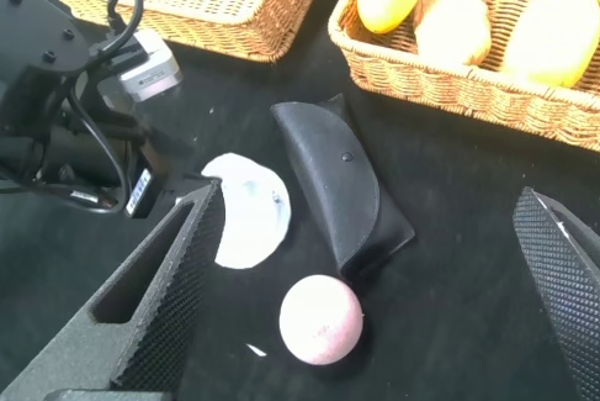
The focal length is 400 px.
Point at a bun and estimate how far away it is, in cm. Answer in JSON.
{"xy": [322, 318], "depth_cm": 30.4}
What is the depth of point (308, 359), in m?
0.308
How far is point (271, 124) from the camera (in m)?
0.420
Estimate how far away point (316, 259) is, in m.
0.363
